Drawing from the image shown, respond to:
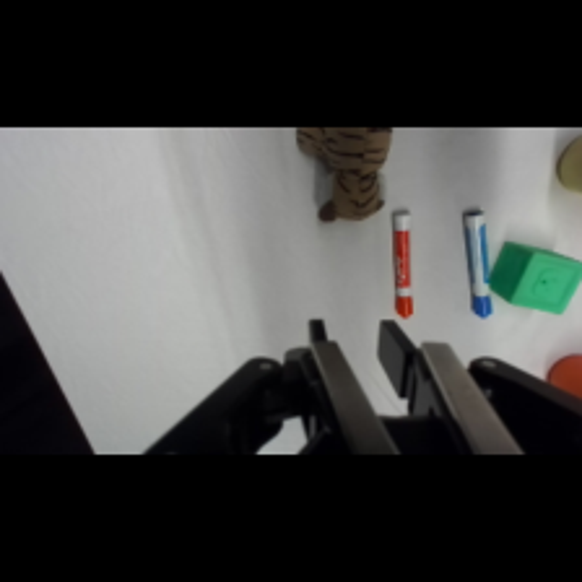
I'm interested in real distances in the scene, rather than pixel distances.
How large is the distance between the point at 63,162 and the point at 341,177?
1.016 ft

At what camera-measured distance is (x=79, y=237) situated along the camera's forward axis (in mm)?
380

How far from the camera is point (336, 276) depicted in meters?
0.377

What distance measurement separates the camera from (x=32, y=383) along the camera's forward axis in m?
0.462

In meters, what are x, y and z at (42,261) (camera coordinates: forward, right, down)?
(0.393, -0.312, -0.042)

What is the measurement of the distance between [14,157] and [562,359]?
0.692m

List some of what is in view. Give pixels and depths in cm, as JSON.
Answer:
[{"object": "small blue stick", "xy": [476, 263], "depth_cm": 34.8}]

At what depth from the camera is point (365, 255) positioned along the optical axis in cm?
36.6

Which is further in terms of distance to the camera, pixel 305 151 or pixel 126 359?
pixel 126 359

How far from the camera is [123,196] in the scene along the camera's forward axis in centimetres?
36.0

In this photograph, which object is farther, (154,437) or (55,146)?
(154,437)

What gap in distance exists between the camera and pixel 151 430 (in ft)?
1.568

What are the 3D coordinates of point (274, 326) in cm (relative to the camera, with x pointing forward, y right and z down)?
(40.5, -2.3, 4.0)

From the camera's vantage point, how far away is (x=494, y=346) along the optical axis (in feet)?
1.294

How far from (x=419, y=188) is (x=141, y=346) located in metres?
0.399

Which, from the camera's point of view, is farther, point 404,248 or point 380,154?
point 404,248

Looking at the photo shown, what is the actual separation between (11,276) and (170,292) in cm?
20.6

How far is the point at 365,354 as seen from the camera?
0.410 meters
